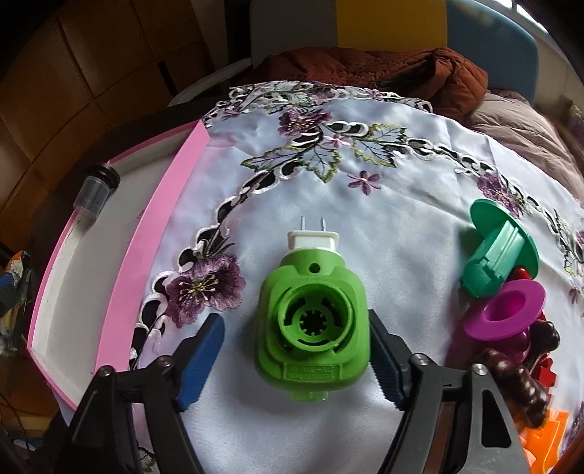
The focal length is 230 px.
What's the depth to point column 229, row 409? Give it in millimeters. 96 mm
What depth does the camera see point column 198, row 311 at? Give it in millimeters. 125 mm
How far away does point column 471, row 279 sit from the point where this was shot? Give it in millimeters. 105 mm
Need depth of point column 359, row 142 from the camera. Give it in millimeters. 192 mm
